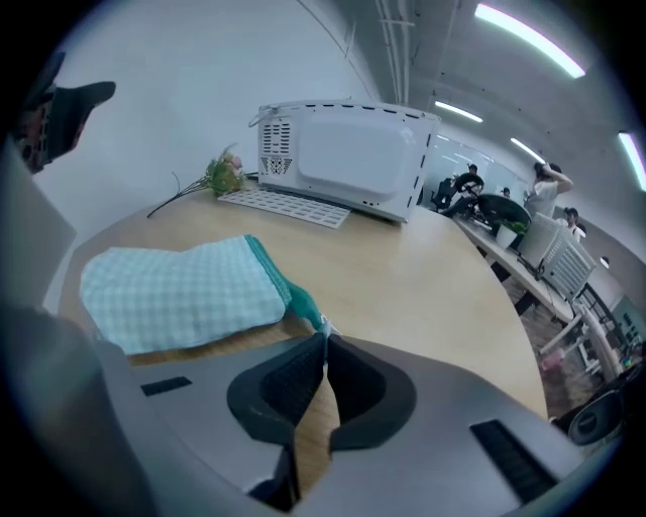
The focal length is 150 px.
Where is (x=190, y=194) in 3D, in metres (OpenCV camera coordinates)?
(-0.461, -0.222, 0.392)

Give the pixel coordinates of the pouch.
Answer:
(181, 293)

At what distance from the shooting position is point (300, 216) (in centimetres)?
31.8

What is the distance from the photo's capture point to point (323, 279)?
0.18 m

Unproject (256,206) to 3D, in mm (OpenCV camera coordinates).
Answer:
(-167, -128, 339)

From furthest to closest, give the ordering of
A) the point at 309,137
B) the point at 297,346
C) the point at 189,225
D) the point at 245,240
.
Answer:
the point at 309,137, the point at 189,225, the point at 245,240, the point at 297,346

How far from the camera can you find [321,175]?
328 mm

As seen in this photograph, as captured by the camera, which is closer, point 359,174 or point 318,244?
point 318,244

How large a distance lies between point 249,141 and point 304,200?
720 mm

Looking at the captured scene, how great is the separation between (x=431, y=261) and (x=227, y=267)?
33.1 cm

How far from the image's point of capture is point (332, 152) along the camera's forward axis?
0.29m

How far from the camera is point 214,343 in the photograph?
0.10m

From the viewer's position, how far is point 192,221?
0.838 feet

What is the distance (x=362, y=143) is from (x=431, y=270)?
0.912 ft

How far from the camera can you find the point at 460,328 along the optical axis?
145 mm

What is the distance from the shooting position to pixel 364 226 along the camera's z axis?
1.087ft

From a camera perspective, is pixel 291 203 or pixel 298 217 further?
pixel 291 203

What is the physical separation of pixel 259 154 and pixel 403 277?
0.49 meters
